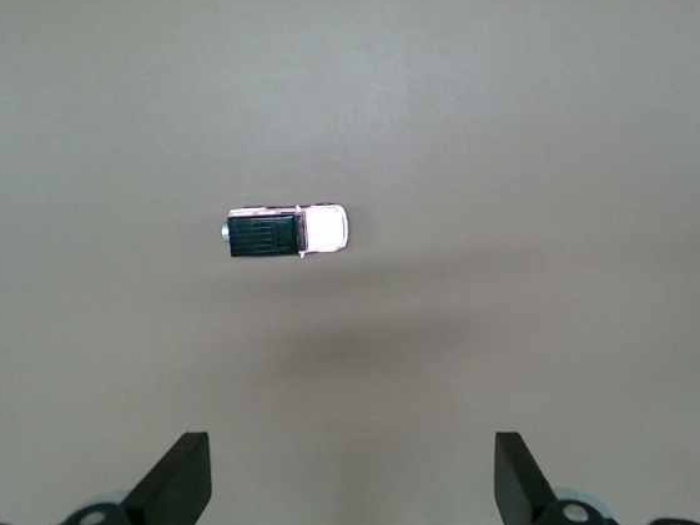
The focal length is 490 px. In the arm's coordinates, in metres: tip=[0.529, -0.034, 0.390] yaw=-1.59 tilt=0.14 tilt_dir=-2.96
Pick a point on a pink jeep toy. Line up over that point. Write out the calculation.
Pink jeep toy: at (287, 230)
Spot straight below the gripper: (365, 234)
Gap right in the picture ≈ -0.079 m
Gap up in the picture ≈ 0.014 m
Picture right, in the arm's axes = (cos(yaw), sin(yaw)) = (cos(-1.59), sin(-1.59)) = (-0.019, -1.000)
Picture up, in the arm's axes = (-sin(yaw), cos(yaw)) = (1.000, -0.019)
Move = gap right × picture right + gap up × picture up = -0.079 × (-0.019, -1.000) + 0.014 × (1.000, -0.019) = (0.016, 0.079) m
New position = tip + move = (0.529, -0.034) + (0.016, 0.079) = (0.545, 0.045) m
Distance to move = √(0.016² + 0.079²) = 0.081 m
Lined up before the move (within 0.02 m)? 0.081 ≥ 0.02, so no
